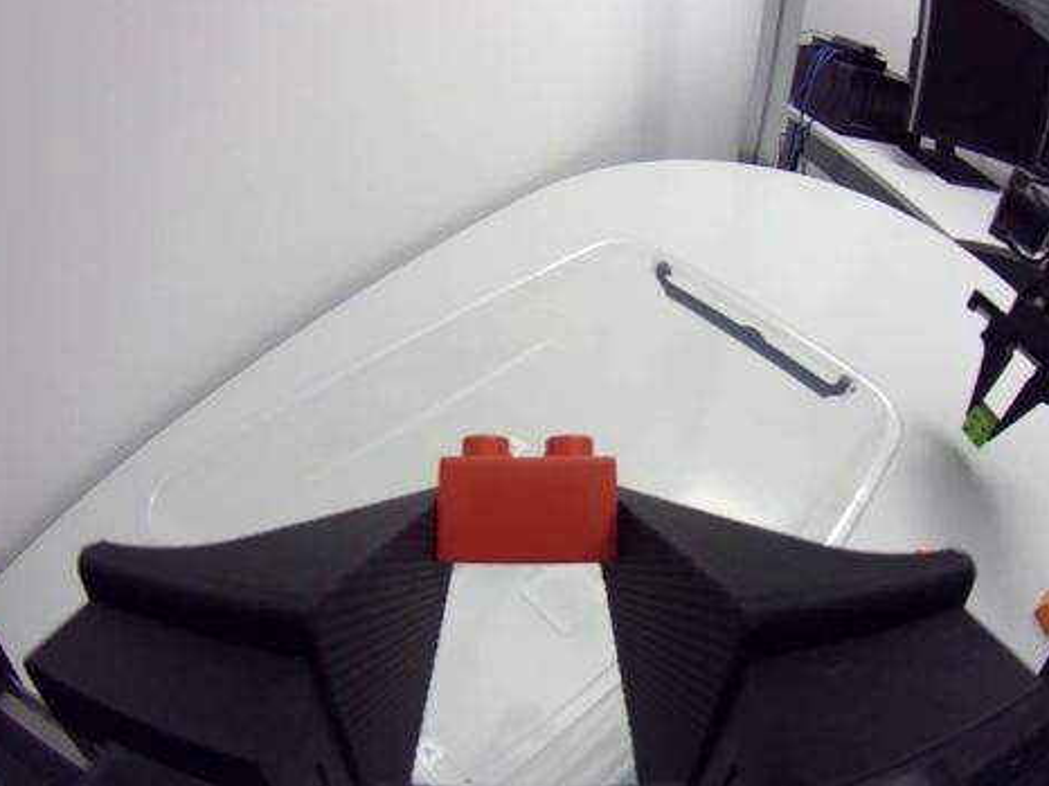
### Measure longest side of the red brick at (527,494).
3.3 cm

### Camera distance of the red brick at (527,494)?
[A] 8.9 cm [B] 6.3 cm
[A]

